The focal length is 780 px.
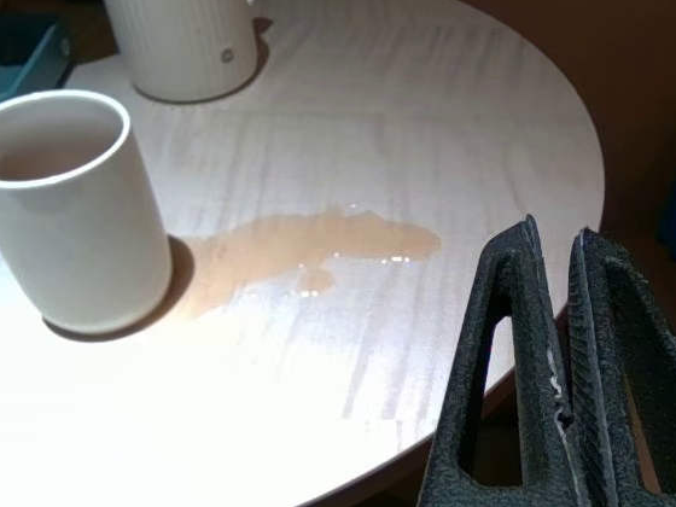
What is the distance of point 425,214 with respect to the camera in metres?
0.462

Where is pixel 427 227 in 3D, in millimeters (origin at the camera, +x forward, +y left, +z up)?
(452, -54, 15)

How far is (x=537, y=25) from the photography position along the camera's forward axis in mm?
784

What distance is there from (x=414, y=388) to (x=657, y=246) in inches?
24.53

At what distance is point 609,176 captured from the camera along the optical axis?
0.901 metres

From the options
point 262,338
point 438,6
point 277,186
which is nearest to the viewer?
point 262,338

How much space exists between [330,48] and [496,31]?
0.136 metres

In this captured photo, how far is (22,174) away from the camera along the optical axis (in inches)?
16.04

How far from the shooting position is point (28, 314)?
0.436 meters

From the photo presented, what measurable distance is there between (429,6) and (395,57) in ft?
0.314

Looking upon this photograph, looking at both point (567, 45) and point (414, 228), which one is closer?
point (414, 228)

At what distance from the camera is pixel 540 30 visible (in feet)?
2.583

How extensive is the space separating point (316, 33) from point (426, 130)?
0.551 ft

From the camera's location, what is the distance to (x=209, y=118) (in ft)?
1.846

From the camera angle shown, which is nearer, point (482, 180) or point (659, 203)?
point (482, 180)

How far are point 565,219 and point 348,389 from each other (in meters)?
0.168

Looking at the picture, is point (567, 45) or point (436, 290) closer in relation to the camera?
point (436, 290)

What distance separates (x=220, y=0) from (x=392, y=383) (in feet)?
0.987

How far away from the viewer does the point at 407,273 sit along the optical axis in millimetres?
426

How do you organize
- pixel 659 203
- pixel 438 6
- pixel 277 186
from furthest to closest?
pixel 659 203, pixel 438 6, pixel 277 186

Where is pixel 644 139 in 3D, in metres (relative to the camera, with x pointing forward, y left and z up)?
(0.860, -0.357, 0.135)

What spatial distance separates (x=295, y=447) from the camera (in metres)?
0.350

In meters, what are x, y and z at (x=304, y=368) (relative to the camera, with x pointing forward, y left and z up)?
(0.383, 0.014, -0.056)
